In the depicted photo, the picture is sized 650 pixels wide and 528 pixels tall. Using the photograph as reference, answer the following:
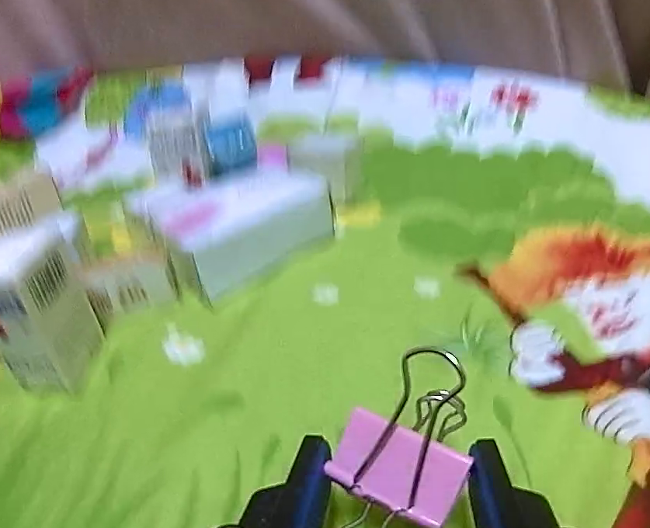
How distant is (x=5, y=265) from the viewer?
17.3cm

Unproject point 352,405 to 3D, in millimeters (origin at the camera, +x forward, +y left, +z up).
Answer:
(180, -10, -55)

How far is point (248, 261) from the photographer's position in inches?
9.93

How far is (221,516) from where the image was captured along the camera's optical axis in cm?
14.5

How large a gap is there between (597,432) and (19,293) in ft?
0.77

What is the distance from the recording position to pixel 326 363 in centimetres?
20.2

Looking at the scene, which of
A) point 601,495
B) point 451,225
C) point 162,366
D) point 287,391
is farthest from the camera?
point 451,225

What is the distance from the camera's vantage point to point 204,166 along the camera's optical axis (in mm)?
337

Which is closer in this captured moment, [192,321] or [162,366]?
[162,366]

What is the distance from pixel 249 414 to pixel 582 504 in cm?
12.9

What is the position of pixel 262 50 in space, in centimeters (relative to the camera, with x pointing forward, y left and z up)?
(48.0, 7.4, 23.1)

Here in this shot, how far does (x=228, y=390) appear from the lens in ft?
0.64

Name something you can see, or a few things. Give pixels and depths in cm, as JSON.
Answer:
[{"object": "cloth", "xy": [237, 432], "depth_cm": 17.5}, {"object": "pink binder clip", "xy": [403, 474], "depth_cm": 10.1}]

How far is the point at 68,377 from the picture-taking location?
0.650 feet

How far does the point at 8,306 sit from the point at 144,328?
80 millimetres

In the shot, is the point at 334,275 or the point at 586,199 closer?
the point at 334,275

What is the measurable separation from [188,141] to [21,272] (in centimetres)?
18.6

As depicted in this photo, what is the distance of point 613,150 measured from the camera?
0.33 metres
